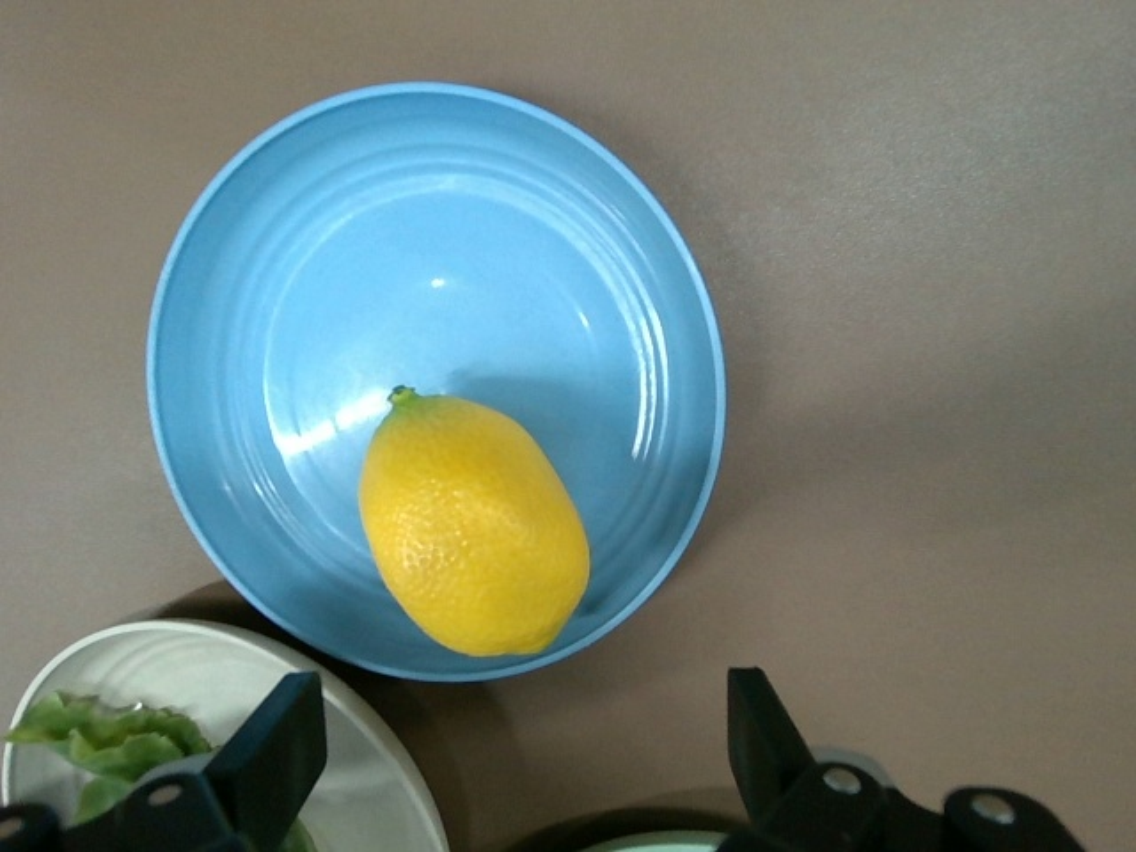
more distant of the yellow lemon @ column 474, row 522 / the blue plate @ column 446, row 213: The blue plate
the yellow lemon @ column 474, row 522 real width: 7 centimetres
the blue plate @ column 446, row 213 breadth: 19 centimetres
